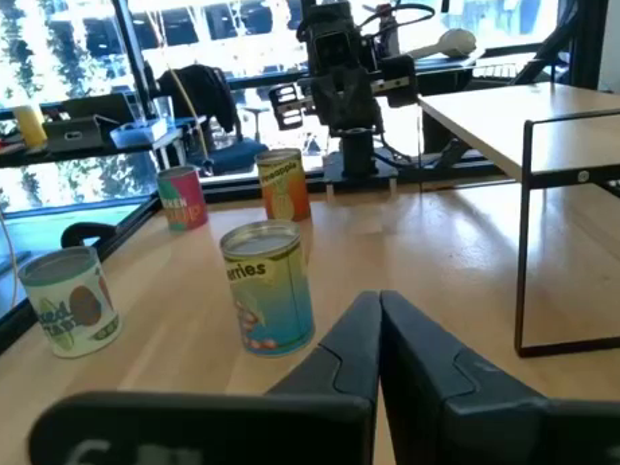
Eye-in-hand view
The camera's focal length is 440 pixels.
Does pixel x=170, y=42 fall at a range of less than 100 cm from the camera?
Nope

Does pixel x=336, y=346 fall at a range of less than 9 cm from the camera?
Yep

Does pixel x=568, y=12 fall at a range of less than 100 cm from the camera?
Yep

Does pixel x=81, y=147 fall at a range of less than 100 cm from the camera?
Nope

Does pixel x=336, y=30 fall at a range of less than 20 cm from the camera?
Nope

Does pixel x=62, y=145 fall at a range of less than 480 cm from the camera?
Yep

